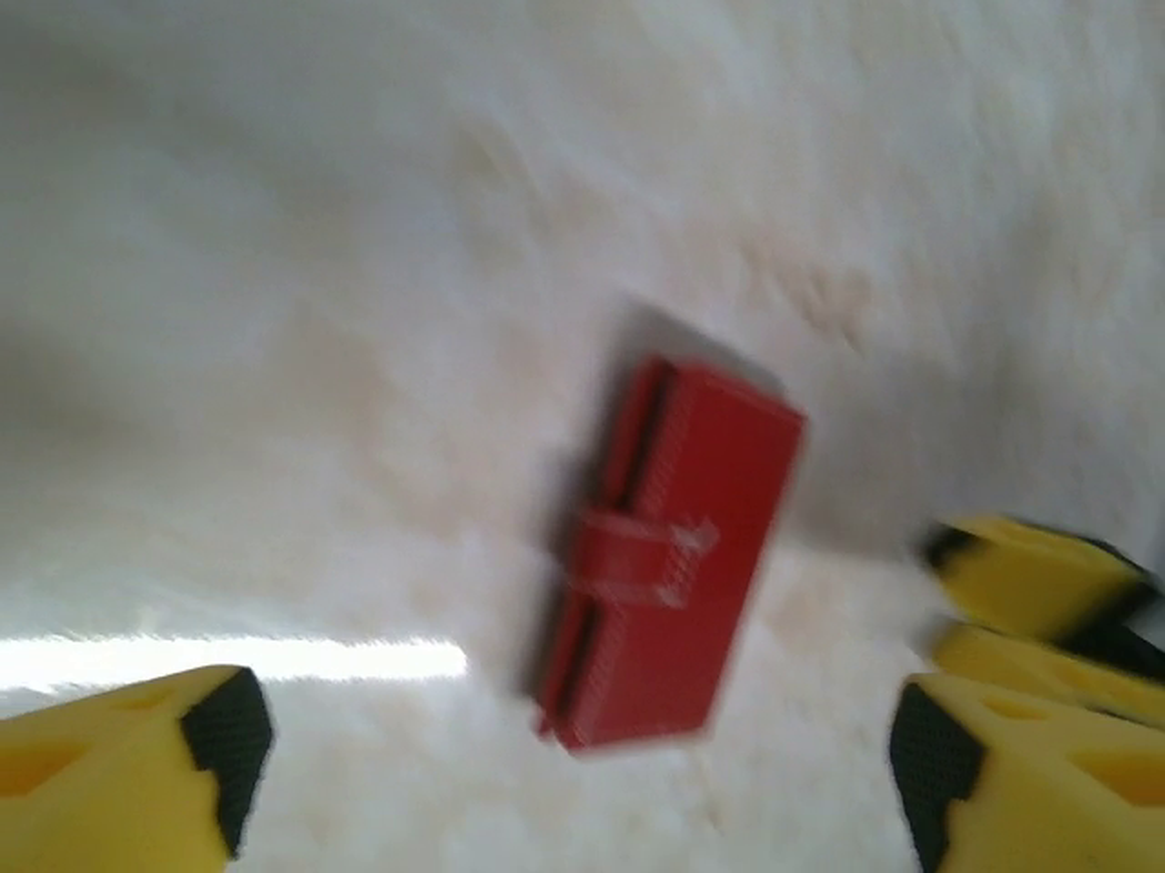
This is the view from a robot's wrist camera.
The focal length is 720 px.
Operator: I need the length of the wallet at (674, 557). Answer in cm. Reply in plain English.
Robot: It's 10.3 centimetres long.
